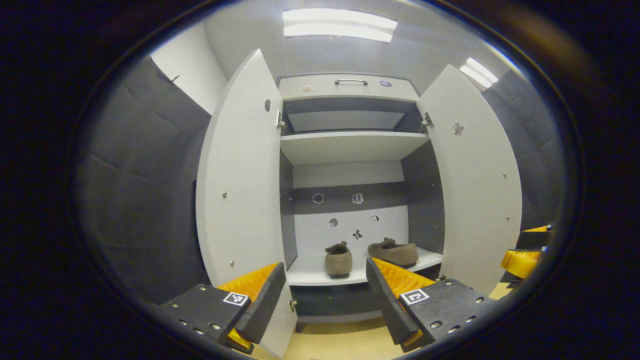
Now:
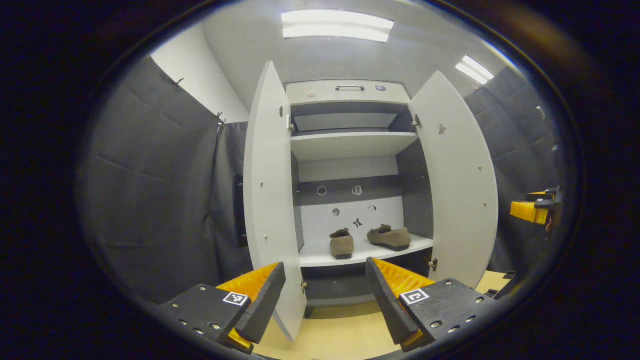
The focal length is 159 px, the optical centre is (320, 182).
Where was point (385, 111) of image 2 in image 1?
[390, 110]
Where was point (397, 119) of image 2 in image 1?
[403, 119]
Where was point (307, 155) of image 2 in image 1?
[301, 157]
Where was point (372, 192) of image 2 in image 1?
[374, 201]
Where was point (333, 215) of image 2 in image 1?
[330, 226]
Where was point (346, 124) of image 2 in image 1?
[346, 124]
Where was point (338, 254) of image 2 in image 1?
[333, 274]
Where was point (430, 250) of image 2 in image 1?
[438, 266]
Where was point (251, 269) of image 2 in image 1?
hidden
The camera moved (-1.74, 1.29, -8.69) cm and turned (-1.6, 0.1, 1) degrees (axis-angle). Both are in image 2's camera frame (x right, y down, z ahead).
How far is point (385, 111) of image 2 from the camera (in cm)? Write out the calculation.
In image 1: (390, 110)
Lens distortion: too large to triangulate
Estimated depth ~ 61.3 cm
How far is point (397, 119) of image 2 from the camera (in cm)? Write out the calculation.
In image 1: (403, 119)
Lens distortion: too large to triangulate
Estimated depth ~ 66.6 cm
